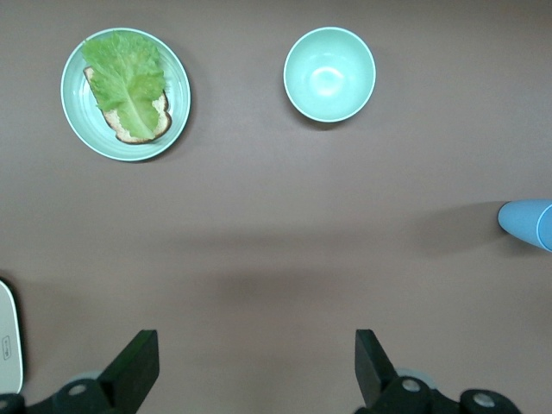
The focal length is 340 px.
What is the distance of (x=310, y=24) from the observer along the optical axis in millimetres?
525

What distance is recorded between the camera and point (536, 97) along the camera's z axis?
0.54m

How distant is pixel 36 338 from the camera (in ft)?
1.95

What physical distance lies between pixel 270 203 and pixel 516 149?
422 mm

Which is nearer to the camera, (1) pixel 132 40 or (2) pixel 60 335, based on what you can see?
(1) pixel 132 40

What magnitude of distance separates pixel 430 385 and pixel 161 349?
0.49 meters

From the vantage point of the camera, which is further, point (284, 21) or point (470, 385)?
point (470, 385)

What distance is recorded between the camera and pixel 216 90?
538mm

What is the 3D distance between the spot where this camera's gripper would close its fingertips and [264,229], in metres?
0.41

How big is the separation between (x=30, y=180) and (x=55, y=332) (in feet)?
0.89

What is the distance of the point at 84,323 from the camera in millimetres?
590

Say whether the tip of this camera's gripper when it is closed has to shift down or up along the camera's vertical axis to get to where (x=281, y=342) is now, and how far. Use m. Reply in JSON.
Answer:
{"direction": "down", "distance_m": 0.175}

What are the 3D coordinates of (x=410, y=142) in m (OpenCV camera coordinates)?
(0.219, -0.113, 0.552)

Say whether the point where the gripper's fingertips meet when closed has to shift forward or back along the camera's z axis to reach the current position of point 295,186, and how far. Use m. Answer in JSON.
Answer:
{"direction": "forward", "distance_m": 0.396}

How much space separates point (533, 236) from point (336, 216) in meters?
0.29

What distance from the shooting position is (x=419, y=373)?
0.61m

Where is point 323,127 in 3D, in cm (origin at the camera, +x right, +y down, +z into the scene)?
(7.4, -13.7, 54.7)

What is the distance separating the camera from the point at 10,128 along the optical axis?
0.54m

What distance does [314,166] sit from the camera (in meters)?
0.56

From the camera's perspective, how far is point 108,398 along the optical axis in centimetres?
10.9

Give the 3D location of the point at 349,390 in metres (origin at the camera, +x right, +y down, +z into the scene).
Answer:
(0.131, 0.331, 0.612)

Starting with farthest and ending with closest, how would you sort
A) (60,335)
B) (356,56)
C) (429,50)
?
(60,335) > (429,50) > (356,56)

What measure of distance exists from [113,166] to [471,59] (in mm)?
610

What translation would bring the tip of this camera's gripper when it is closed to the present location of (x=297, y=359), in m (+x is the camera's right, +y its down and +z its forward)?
(0.044, 0.206, 0.438)

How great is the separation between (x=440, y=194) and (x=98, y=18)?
62.4 centimetres

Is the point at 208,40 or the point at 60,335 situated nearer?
the point at 208,40

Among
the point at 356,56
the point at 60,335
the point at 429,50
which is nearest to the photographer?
the point at 356,56
